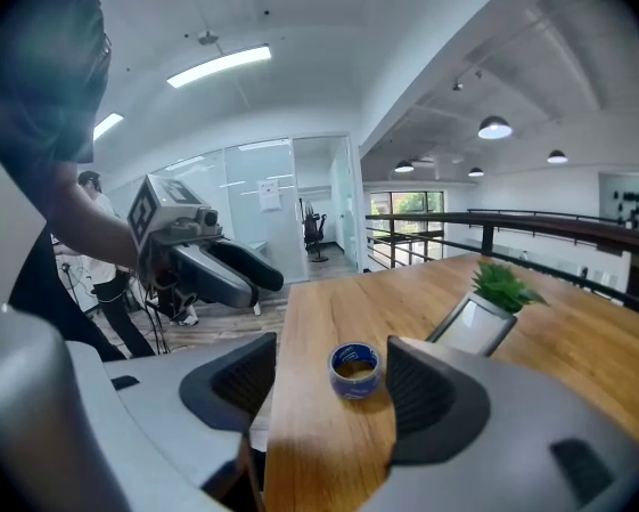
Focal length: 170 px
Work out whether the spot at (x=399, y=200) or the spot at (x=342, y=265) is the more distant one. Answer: The spot at (x=399, y=200)
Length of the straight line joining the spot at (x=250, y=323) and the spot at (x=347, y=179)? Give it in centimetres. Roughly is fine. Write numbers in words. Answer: Two hundred fifty-nine centimetres
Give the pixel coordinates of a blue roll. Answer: (x=354, y=371)
